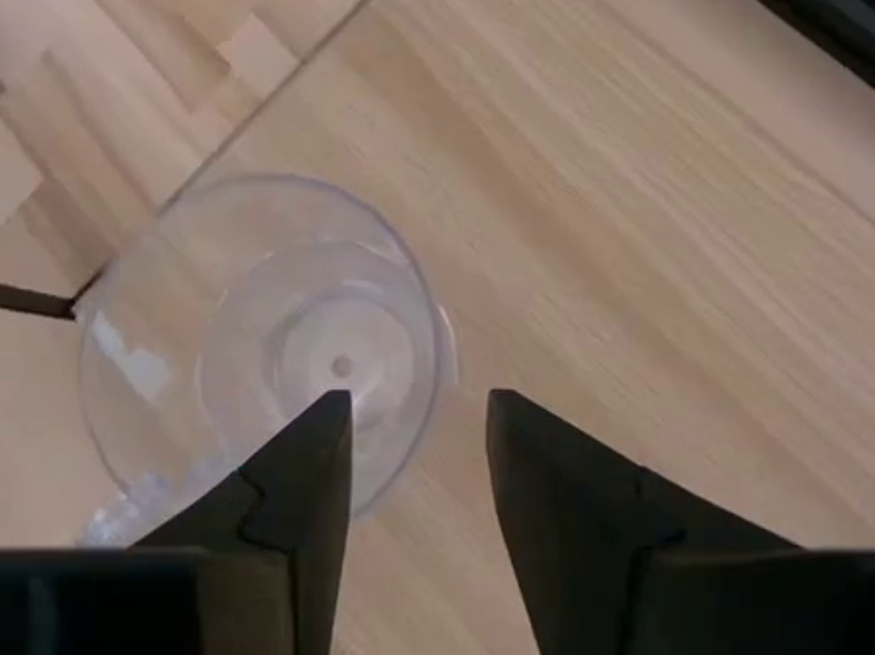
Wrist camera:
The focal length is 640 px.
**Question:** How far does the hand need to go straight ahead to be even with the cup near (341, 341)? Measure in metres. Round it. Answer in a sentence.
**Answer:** Ignoring sideways offset, the cup near (341, 341) is ahead of the fingertips along the gripper's pointing direction by 0.09m.

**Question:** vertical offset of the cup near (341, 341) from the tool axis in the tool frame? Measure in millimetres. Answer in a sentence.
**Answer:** The up/down offset of the cup near (341, 341) from the tool axis, in the tool frame, is 27mm down.

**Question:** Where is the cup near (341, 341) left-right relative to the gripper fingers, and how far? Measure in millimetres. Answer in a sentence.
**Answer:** The sideways correction needed to align the end effector with the cup near (341, 341) is 20mm to the left.

